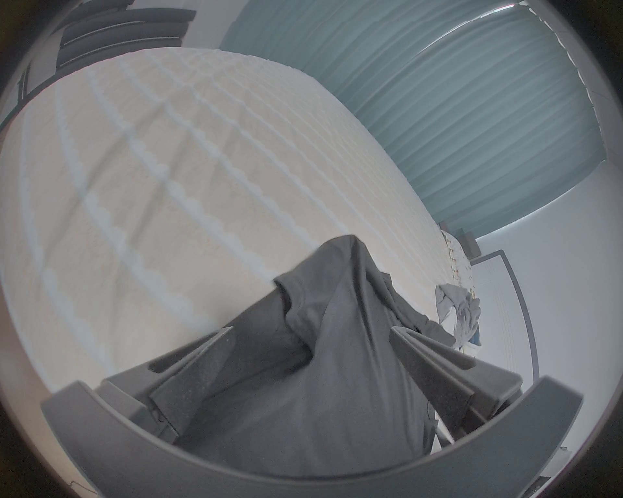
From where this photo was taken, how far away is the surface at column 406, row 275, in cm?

The camera is 37.8 cm from the surface at column 406, row 275.

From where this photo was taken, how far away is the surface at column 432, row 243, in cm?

The camera is 73.9 cm from the surface at column 432, row 243.

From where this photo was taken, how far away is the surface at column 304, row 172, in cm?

The camera is 27.7 cm from the surface at column 304, row 172.

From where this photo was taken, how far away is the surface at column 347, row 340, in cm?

The camera is 19.1 cm from the surface at column 347, row 340.

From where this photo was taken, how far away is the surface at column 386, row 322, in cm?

The camera is 25.4 cm from the surface at column 386, row 322.

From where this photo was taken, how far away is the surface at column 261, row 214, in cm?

The camera is 19.3 cm from the surface at column 261, row 214.

